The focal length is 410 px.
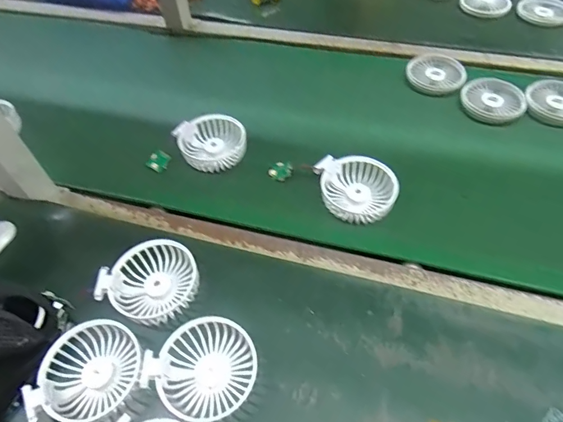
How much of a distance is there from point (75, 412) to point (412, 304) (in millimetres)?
337

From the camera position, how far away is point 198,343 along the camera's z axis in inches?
15.30

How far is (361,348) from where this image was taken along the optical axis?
0.394 m

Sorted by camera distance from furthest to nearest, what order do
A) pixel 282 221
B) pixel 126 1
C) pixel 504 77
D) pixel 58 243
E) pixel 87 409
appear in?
1. pixel 126 1
2. pixel 504 77
3. pixel 282 221
4. pixel 58 243
5. pixel 87 409

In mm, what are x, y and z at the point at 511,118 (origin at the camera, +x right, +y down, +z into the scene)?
(327, -132, 576)

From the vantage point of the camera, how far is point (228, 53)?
0.763 m

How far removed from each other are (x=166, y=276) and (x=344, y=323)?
193 mm

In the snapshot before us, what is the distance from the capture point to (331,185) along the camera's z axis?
0.513 meters

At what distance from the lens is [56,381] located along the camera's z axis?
0.378 m

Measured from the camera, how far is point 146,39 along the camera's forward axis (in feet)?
2.780

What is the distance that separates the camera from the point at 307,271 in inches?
17.25

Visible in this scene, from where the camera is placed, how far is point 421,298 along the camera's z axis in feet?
1.373

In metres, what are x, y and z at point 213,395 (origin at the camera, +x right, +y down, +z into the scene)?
(-0.063, 0.171, 0.374)

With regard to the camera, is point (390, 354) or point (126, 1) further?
point (126, 1)

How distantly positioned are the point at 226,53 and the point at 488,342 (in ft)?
2.112

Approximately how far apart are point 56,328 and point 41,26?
70.4cm

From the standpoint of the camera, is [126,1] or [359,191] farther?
[126,1]

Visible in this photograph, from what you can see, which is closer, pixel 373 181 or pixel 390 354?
pixel 390 354

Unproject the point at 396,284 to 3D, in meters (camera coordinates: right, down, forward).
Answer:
(0.123, 0.079, 0.432)

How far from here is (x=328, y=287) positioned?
1.398 ft

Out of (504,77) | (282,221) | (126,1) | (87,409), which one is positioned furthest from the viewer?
(126,1)

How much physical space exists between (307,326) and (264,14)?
2.188 feet

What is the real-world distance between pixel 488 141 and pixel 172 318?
48.0cm
